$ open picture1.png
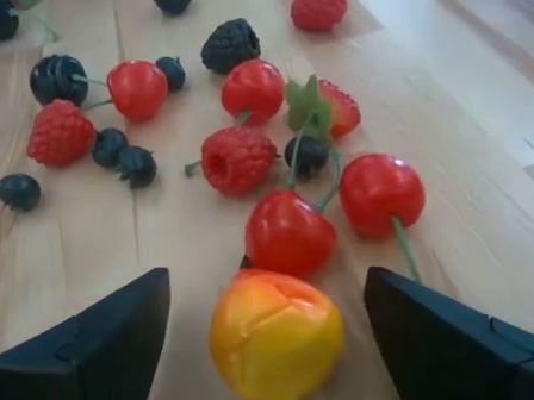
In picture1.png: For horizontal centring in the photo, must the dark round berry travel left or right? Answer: Right
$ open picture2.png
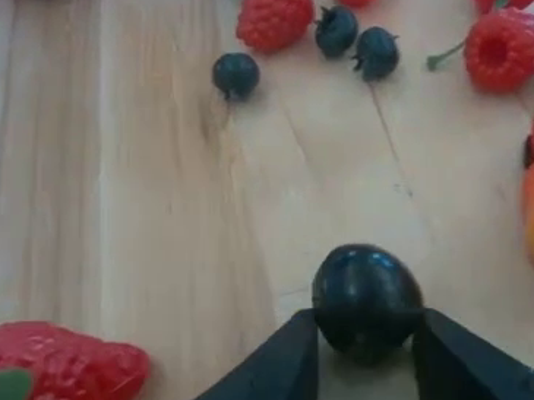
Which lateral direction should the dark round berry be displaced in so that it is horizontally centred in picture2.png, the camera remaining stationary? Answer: Left
